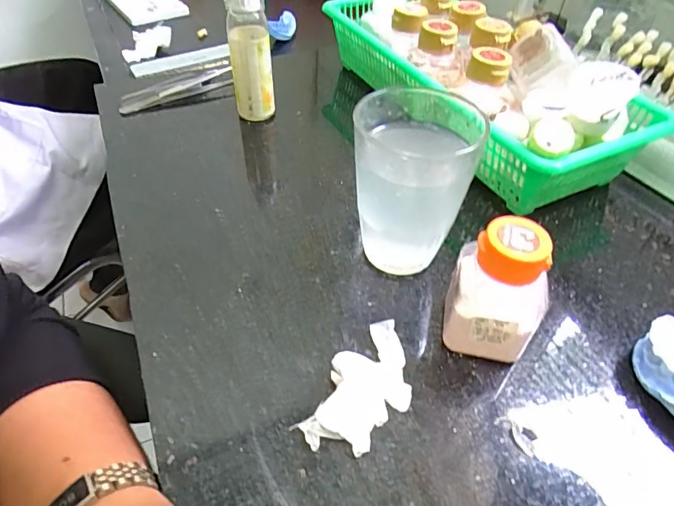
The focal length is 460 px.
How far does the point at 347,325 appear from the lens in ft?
0.852

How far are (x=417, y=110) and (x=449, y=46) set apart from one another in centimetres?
13.7

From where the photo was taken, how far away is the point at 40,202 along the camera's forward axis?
2.201 ft

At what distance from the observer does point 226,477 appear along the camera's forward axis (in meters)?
0.203

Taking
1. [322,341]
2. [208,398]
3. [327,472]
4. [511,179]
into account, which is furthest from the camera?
[511,179]

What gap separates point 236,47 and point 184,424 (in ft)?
0.934

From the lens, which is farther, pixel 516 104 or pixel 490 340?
pixel 516 104

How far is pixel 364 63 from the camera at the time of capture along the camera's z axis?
43.4 cm

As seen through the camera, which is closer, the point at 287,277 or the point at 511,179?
the point at 287,277

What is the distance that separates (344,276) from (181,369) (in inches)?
4.18

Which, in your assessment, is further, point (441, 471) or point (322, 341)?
point (322, 341)

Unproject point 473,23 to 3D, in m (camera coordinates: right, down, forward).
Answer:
(0.108, -0.183, 0.369)

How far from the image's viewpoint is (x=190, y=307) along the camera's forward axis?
265mm

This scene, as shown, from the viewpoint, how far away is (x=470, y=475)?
0.675ft

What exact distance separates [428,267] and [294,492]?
0.495 ft

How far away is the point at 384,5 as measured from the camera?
0.430m

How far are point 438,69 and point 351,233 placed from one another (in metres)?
0.176

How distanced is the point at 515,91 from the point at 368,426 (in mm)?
262

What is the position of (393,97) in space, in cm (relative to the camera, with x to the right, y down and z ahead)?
(3.1, -8.5, 25.4)

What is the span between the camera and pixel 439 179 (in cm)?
21.9

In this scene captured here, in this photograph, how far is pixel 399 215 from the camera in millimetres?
245

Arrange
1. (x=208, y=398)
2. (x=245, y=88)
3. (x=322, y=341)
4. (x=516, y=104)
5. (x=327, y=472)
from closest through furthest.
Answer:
(x=327, y=472) → (x=208, y=398) → (x=322, y=341) → (x=516, y=104) → (x=245, y=88)

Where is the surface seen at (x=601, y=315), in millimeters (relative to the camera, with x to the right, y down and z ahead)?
(153, 36, 268)
